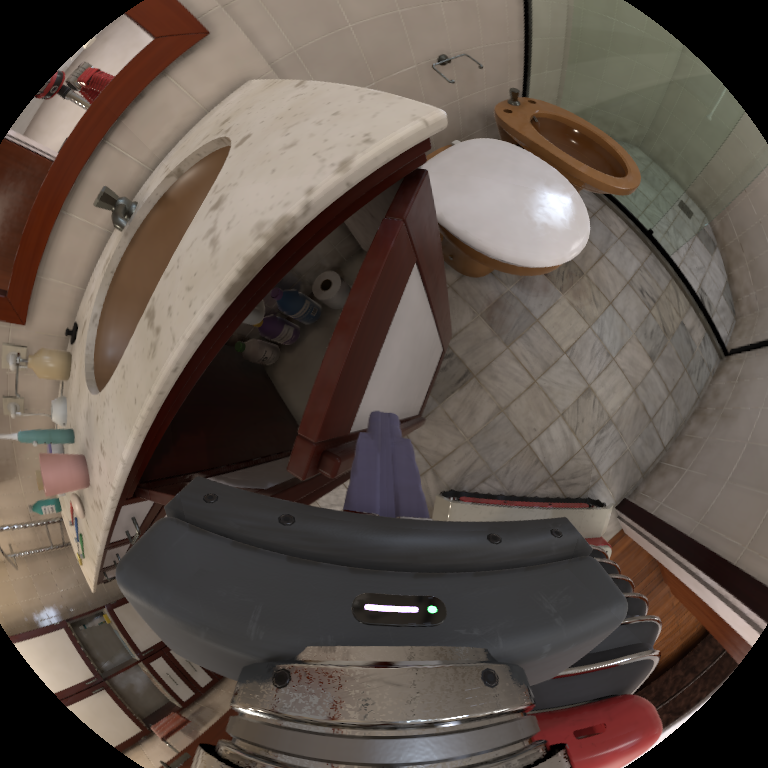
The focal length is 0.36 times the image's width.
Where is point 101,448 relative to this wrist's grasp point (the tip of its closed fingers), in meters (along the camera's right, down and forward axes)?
(-0.377, 0.054, 0.011)

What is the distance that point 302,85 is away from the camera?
0.172 meters

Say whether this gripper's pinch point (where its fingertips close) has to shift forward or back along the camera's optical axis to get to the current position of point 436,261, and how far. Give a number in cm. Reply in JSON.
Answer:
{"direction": "forward", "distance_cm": 13.7}

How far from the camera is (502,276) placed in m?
0.862

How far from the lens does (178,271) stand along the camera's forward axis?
175mm

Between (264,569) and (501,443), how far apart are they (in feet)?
2.954

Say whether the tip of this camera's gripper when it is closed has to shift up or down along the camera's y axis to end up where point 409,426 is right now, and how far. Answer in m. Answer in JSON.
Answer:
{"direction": "down", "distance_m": 0.052}

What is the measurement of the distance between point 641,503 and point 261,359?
145.6 cm

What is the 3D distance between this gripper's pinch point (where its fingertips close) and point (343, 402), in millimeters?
45

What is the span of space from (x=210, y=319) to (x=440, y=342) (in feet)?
1.883

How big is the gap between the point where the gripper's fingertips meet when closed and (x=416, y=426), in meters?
0.441

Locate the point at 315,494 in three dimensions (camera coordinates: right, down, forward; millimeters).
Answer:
(-97, 157, 358)

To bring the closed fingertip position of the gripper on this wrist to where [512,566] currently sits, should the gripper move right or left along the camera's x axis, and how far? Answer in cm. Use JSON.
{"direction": "right", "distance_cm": 3.5}

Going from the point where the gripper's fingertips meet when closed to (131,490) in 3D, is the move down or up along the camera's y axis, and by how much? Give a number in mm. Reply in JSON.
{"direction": "down", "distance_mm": 137}

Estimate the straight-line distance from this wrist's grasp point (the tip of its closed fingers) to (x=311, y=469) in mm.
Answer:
72

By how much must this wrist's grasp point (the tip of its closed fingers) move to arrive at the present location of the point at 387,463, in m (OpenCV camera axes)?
(0.003, 0.006, -0.079)

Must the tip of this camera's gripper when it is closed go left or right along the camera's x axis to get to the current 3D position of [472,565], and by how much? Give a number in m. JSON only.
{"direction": "right", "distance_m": 0.023}

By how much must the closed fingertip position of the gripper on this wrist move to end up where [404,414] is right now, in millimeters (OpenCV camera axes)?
(43, 30, 352)

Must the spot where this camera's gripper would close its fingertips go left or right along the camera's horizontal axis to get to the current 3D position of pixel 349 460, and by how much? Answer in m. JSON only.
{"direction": "left", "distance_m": 0.030}

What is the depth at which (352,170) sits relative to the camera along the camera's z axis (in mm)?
140
